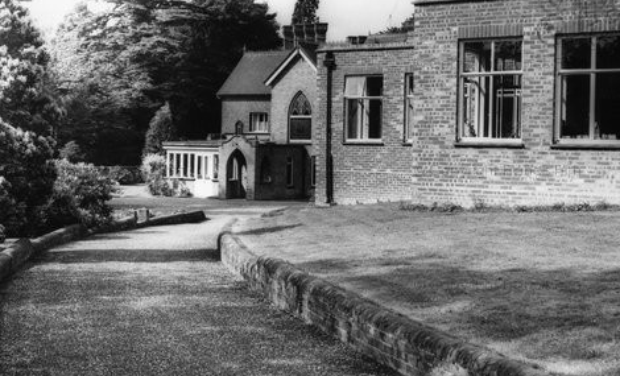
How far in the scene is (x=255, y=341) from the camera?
8.51 meters

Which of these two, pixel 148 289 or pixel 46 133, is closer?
pixel 148 289

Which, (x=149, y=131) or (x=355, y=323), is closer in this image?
(x=355, y=323)

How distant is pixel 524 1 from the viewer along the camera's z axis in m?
17.3

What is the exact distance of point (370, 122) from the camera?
88.3 feet

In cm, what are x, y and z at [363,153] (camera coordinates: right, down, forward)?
(163, -105, 2682)

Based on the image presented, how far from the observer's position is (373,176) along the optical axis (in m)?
26.5

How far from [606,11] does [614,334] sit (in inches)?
443

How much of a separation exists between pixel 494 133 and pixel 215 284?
8075 millimetres

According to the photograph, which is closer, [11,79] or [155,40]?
[11,79]

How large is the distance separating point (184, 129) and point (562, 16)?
46672 millimetres

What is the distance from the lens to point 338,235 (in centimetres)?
1515

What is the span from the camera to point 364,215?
18220mm

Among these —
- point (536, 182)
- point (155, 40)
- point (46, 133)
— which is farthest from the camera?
point (155, 40)

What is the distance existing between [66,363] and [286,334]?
220cm

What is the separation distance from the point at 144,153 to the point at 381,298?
160 feet

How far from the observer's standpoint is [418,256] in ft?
37.9

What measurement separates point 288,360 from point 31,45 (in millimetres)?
15069

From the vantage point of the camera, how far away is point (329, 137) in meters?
27.1

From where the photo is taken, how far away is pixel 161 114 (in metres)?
56.7

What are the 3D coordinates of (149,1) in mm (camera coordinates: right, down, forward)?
(-6104, -7085, 33480)

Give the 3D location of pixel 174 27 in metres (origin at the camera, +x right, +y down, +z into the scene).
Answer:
(-7.98, -9.49, 51.87)

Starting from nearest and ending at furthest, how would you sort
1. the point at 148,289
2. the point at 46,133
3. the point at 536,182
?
the point at 148,289, the point at 536,182, the point at 46,133
